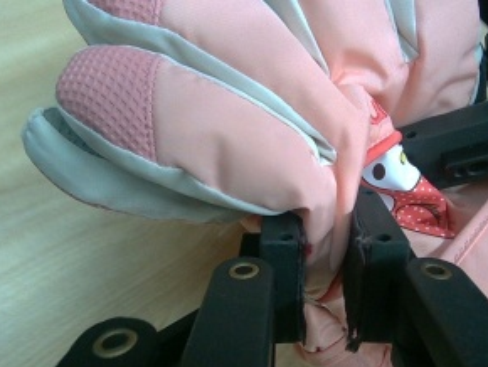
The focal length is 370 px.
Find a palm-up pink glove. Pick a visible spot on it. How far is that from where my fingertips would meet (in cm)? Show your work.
Where the fingertips would meet: at (315, 226), depth ≈ 11.4 cm
Palm-up pink glove: at (236, 100), depth ≈ 7.3 cm
Ahead = object depth − fingertip depth = 7.3 − 11.4 = -4.1 cm
Right of the fingertips ≈ -1.9 cm
Down from the fingertips ≈ -2.8 cm
Total distance = √(ahead² + right² + down²) = √((-4.1)² + (-1.9)² + (-2.8)²) = 5.3 cm
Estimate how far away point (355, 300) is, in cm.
8.0
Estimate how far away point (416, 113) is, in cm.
9.7
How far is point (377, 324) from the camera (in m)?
0.080
